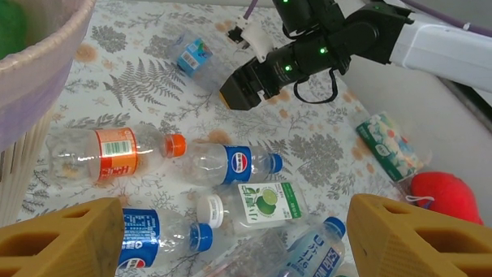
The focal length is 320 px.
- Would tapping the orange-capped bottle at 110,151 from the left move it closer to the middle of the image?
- Yes
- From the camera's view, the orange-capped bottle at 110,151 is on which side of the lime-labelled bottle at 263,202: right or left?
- Left
